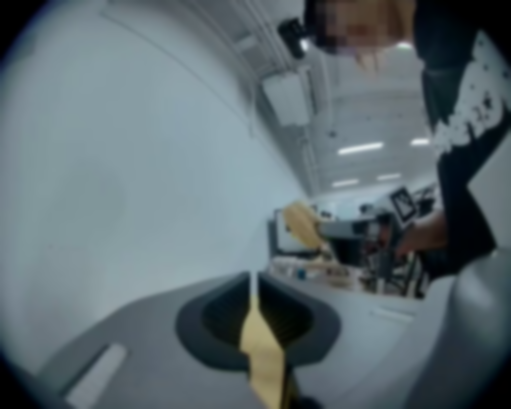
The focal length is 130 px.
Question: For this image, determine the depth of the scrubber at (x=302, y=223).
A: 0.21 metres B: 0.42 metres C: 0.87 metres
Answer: A

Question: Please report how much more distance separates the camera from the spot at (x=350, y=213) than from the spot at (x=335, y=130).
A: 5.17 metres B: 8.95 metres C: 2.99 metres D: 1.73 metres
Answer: D

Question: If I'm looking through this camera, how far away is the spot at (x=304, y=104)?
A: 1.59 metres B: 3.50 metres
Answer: A

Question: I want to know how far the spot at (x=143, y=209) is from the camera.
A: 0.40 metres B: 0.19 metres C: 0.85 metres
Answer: A

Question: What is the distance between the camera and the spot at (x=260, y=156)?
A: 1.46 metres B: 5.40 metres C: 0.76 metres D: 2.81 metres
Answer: A

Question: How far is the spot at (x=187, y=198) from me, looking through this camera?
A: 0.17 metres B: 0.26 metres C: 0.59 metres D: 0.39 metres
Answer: C

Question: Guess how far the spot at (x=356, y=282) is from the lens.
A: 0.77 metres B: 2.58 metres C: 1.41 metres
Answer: C

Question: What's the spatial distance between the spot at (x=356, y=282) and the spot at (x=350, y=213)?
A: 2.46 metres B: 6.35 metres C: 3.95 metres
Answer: C

